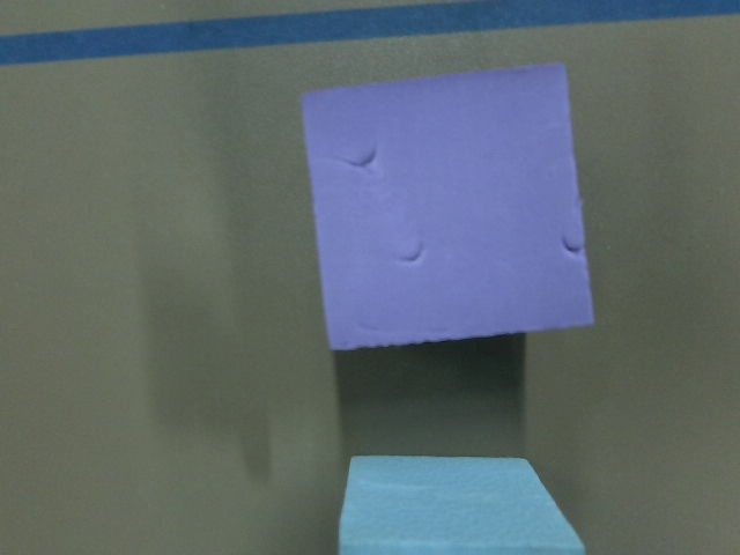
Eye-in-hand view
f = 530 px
Question: Compared with point x=553, y=191, is point x=379, y=367 closer to the camera? Yes or no?
Answer: No.

Question: Camera-to-point x=458, y=183 range? I need it in millimeters. A rough figure will do. Don't use digits.
Answer: One hundred thirty-nine millimetres.

Question: Point x=59, y=315 is how far from the camera? I need it in millimeters. A rough figure will do. Don't use digits.
Answer: Two hundred four millimetres.

Question: For the log: distance between point x=458, y=183 and point x=657, y=112? I need it in millimeters. A rough figure will do. Don't use digits.
Answer: One hundred six millimetres.

Question: I'm wondering how far point x=31, y=192 is from point x=59, y=315. I need it in millimeters. A rough figure will do. Don't use digits.
Answer: Forty-eight millimetres.

Question: Quick one: depth of point x=31, y=192? I need it in millimeters. A rough figure will do. Don't use digits.
Answer: Two hundred four millimetres.

Question: Compute the norm of the vector from point x=274, y=302 to point x=379, y=367. I need it in millimeters. A rough figure will do. Don't use digits.
Answer: Forty-six millimetres.

Question: How far into the scene is point x=657, y=112, counting from the camera? I need it in millimeters. A rough figure will do. Don't use digits.
Answer: One hundred ninety-five millimetres.

